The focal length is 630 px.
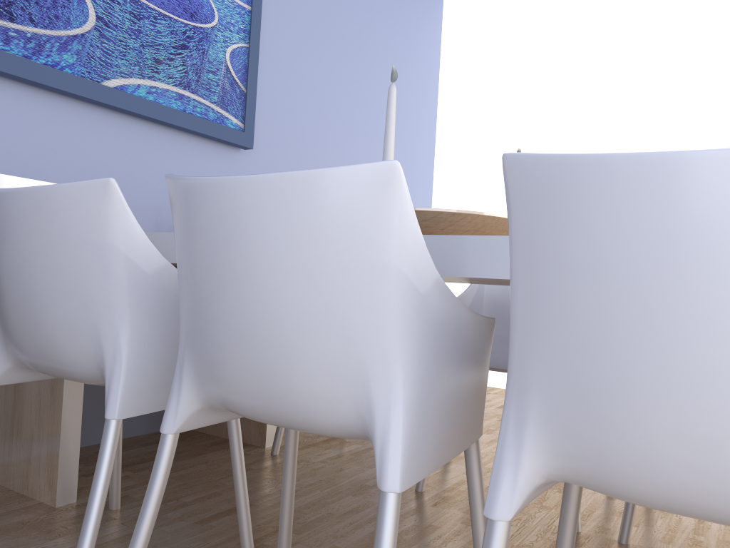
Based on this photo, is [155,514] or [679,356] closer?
[679,356]

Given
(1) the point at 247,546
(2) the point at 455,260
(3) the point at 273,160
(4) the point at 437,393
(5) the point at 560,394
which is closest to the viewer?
(5) the point at 560,394

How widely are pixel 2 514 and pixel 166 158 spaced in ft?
4.55

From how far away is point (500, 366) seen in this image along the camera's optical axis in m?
1.97

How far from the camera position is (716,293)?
573 mm

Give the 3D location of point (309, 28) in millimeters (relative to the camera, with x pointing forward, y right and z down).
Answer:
(3200, -283, -1243)

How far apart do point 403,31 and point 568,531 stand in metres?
3.59

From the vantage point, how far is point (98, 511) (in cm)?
109

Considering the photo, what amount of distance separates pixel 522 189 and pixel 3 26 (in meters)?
1.82

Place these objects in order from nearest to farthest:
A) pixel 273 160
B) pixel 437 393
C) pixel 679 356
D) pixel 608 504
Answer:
pixel 679 356 → pixel 437 393 → pixel 608 504 → pixel 273 160

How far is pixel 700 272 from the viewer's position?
1.90 feet

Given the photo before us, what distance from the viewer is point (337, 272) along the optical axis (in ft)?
2.73

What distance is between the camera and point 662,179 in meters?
0.59

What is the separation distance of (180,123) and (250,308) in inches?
69.3

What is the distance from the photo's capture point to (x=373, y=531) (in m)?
1.62

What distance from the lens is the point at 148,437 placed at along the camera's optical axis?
2.41 meters

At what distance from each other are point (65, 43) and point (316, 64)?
147cm

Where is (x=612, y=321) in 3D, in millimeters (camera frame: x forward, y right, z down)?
(636, 249, 48)

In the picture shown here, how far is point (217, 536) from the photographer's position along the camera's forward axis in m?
1.53

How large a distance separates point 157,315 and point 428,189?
3383mm

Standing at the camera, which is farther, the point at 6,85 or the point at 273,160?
the point at 273,160

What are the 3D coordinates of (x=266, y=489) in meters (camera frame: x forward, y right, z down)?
(1.89, -0.29, 0.64)

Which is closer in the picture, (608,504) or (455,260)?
(455,260)
